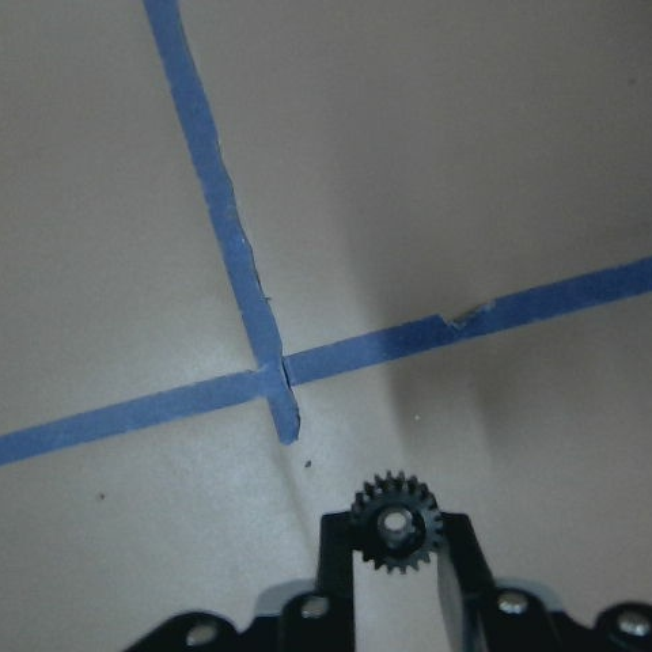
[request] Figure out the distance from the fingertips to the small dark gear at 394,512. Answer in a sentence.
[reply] The Euclidean distance from the gripper fingertips to the small dark gear at 394,512 is 1.7 cm.
